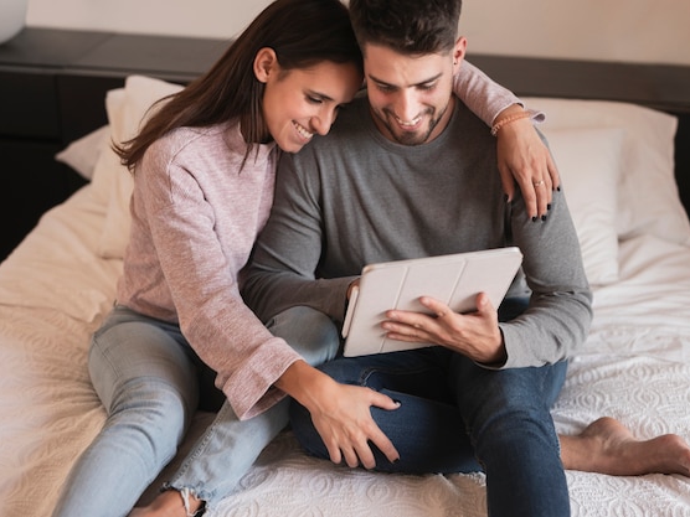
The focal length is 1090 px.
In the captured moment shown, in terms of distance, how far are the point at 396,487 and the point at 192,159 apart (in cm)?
59

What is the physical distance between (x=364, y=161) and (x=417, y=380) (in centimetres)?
37

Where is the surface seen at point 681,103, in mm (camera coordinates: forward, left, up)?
(2450, -761, 350)

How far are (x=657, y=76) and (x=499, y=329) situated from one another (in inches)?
48.9

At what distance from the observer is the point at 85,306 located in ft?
6.68

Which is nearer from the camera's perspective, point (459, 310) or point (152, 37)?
point (459, 310)

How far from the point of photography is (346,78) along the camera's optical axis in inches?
65.0

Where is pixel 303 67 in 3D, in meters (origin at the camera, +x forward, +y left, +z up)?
(1.64, 0.06, 0.29)

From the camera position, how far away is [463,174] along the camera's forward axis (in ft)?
5.78

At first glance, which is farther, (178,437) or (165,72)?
(165,72)

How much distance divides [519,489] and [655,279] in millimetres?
884

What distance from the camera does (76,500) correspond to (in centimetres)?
143

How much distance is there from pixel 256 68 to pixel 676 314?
93 centimetres

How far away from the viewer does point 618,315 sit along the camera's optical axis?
2039mm

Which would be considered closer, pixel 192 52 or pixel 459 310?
pixel 459 310

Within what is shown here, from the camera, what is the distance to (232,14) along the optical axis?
2.76 meters

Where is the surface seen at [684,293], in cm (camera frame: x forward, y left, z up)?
(211, -66, -7)

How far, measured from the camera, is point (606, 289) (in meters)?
2.12

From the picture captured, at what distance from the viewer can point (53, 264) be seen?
2183 mm

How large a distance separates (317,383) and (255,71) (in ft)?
1.63

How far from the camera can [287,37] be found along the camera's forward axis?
1.64 m
